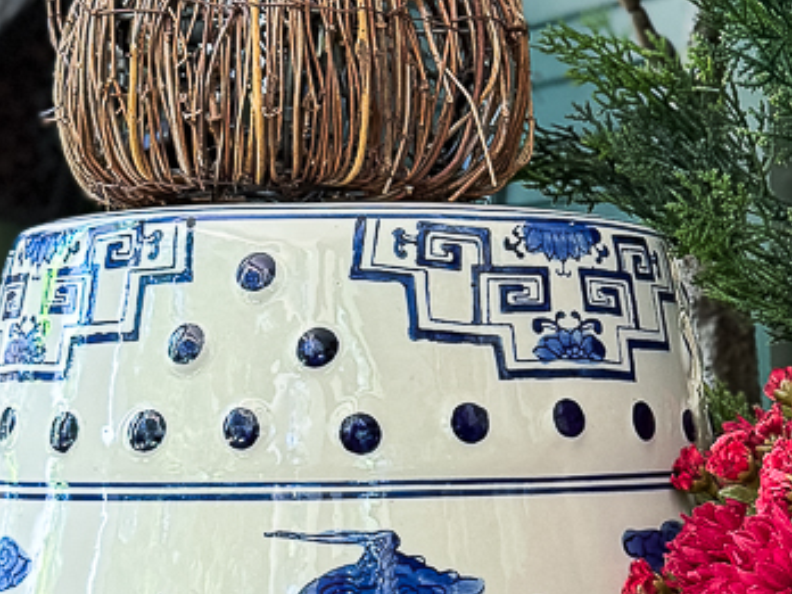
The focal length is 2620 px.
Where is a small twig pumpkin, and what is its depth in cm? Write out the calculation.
Location: (290, 44)
Edges: (51, 28), (526, 55)
Size in the image = √((526 − 51)² + (55 − 28)²) = 476 px
Physical size ≈ 19.6 cm
Depth = focal length × physical size / size in the image = 2620 × 19.6 / 476 = 107.9 cm
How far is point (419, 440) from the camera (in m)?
1.024
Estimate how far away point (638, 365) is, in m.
1.097
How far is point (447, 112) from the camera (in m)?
1.103
